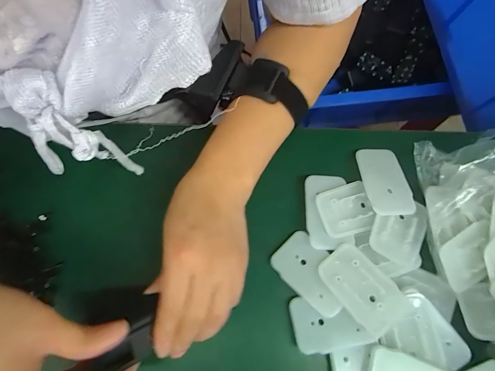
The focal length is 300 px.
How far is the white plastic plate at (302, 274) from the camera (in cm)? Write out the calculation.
Endpoints: (279, 247), (342, 307)
Real size ≈ 7.6 cm
Size in pixels = √((342 - 279)² + (307 - 247)²) = 87 px
Distance = focal length × real size / size in pixels = 300 × 7.6 / 87 = 26.2 cm
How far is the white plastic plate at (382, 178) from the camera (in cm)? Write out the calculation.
Endpoints: (375, 149), (395, 215)
Real size ≈ 6.5 cm
Size in pixels = √((395 - 375)² + (215 - 149)²) = 69 px
Distance = focal length × real size / size in pixels = 300 × 6.5 / 69 = 28.3 cm
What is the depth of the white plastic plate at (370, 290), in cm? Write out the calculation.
Endpoints: (332, 252), (393, 324)
Real size ≈ 7.8 cm
Size in pixels = √((393 - 332)² + (324 - 252)²) = 94 px
Distance = focal length × real size / size in pixels = 300 × 7.8 / 94 = 24.9 cm
